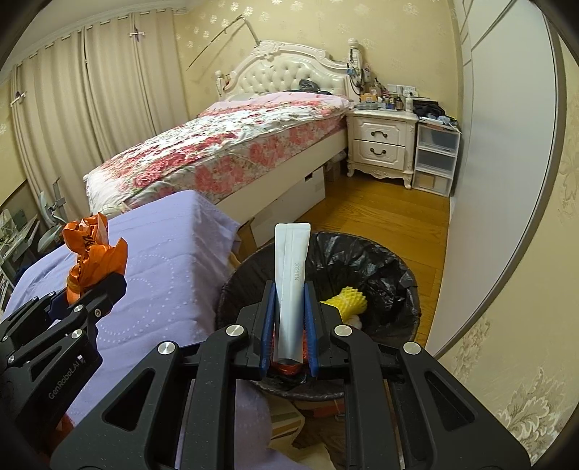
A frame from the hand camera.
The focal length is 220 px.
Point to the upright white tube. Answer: (291, 285)
